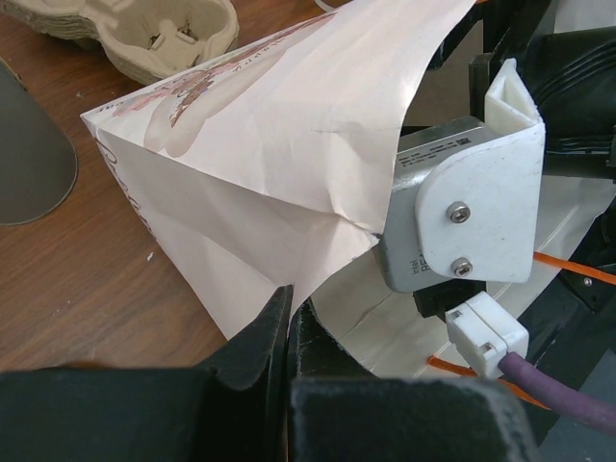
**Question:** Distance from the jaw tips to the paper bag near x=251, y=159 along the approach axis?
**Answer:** 28mm

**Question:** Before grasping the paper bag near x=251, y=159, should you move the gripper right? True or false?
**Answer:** False

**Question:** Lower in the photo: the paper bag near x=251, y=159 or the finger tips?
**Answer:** The finger tips

